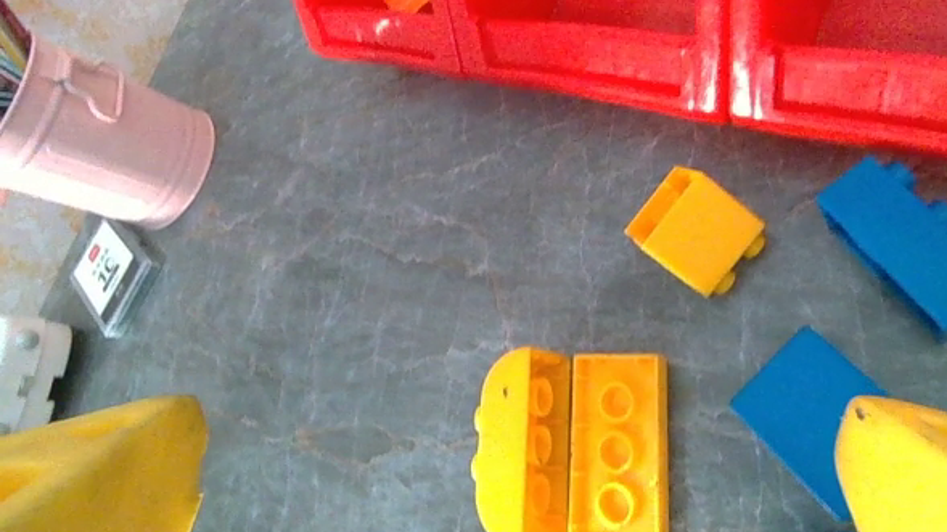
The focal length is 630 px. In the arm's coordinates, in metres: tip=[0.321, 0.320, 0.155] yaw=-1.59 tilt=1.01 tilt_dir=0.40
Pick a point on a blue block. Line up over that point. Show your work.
Blue block: at (795, 401)
Going straight down, the gripper lands at: (754, 452)
Offset right in the picture: about 0.020 m
Offset up in the picture: about 0.011 m
Picture right, in the arm's axes = (cos(yaw), sin(yaw)) = (cos(-1.59), sin(-1.59)) = (-0.019, -1.000)
Picture up, in the arm's axes = (-sin(yaw), cos(yaw)) = (1.000, -0.019)
Move = offset right * picture right + offset up * picture up = 0.020 * (-0.019, -1.000) + 0.011 * (1.000, -0.019) = (0.011, -0.020) m
New position = tip + move = (0.321, 0.320) + (0.011, -0.020) = (0.332, 0.300) m
Length of the move = sqrt(0.011^2 + (-0.020)^2) = 0.023 m
Lined up before the move (within 0.02 m)? 0.023 >= 0.02, so no
